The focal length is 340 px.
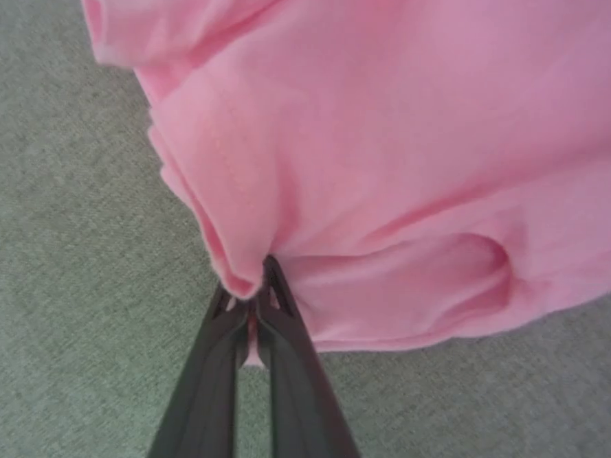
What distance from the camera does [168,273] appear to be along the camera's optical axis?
108mm

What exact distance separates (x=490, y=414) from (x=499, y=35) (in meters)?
0.115

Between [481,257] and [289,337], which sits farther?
[481,257]

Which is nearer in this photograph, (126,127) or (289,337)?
(289,337)

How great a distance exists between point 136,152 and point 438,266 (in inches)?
4.12

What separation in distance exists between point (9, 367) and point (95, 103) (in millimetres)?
99

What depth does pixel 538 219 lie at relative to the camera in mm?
103

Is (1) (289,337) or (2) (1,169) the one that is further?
(2) (1,169)

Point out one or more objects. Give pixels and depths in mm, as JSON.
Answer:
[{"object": "garment", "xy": [412, 150], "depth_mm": 104}]

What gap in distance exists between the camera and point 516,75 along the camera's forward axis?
0.104m

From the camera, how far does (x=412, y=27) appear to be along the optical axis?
0.103 meters

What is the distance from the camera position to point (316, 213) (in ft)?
0.333

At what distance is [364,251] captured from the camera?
103 mm

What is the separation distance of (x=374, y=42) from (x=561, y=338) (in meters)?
0.106

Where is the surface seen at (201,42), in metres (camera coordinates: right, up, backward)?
(-0.032, 0.059, -0.100)

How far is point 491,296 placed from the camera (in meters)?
0.104

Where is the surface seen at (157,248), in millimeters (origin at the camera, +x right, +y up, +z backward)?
(-49, -7, -108)

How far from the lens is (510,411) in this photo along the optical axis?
0.109m
